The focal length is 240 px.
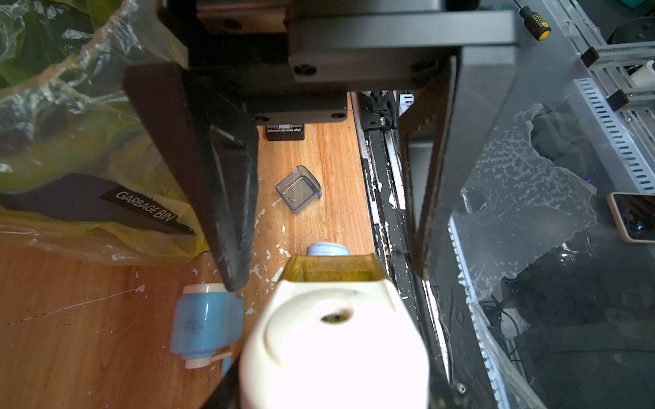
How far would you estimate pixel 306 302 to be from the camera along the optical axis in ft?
0.223

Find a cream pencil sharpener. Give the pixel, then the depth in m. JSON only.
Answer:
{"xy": [332, 348], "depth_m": 0.057}

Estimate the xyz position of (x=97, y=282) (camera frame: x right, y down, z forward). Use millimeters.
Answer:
(-331, 104, 362)

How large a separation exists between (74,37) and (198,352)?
331 mm

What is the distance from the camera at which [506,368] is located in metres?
0.312

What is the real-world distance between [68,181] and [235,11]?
161 millimetres

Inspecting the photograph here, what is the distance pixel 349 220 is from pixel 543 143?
380mm

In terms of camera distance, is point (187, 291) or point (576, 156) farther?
point (576, 156)

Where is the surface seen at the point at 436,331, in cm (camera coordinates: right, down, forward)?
(14.8, 16.2, 32.9)

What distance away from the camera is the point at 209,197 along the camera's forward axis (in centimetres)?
8.4

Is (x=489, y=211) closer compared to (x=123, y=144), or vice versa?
(x=123, y=144)

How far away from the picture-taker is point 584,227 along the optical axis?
0.374 m

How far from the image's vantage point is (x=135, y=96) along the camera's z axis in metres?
0.070

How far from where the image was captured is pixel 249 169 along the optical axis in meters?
0.117

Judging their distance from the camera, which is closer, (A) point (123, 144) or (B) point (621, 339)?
(A) point (123, 144)

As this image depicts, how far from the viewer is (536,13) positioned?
550 mm

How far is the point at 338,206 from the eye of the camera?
39.4cm

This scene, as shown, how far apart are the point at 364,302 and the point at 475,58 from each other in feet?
0.220
